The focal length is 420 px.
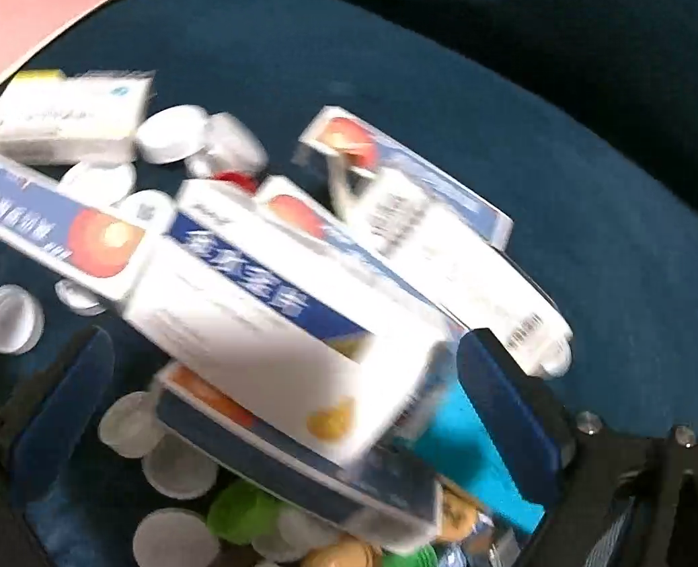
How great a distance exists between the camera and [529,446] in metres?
0.080

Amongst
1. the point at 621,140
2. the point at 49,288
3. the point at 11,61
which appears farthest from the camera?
the point at 621,140

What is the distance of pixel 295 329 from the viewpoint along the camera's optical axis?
0.135 meters

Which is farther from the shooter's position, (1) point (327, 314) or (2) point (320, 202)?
(2) point (320, 202)

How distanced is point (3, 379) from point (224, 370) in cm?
11.4

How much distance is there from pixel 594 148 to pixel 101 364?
0.426 metres

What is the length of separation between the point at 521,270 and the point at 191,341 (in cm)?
20.5

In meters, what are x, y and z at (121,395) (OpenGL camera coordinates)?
(-0.097, -0.053, -0.158)

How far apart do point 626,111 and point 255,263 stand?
40.1cm

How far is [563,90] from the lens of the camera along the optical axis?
33.6 cm

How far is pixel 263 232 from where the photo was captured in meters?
0.133

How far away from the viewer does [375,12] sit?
1.087 ft

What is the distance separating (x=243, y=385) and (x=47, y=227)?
4.27 inches

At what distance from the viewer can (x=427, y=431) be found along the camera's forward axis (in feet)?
0.493

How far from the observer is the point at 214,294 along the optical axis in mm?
136

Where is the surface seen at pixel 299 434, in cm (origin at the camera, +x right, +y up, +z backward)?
(-1.6, -5.3, -13.8)

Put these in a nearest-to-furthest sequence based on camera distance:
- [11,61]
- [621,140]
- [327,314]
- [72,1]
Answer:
1. [327,314]
2. [11,61]
3. [72,1]
4. [621,140]

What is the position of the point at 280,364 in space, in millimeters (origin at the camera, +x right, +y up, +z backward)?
(-22, -28, -136)

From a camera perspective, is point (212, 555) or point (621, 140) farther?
point (621, 140)

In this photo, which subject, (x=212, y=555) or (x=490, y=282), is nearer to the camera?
(x=212, y=555)

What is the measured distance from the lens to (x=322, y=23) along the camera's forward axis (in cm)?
30.1

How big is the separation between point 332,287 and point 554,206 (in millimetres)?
234

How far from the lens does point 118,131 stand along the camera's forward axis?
17.8 centimetres
